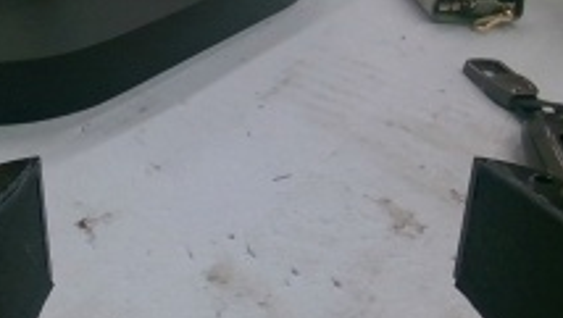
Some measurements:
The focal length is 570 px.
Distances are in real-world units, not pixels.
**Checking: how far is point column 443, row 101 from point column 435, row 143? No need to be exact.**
Just about 4 cm.

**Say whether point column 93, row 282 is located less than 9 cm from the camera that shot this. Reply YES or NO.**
NO

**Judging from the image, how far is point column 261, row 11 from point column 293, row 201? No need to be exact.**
Estimated: 15 cm.

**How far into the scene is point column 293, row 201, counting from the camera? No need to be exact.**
Around 22 cm.

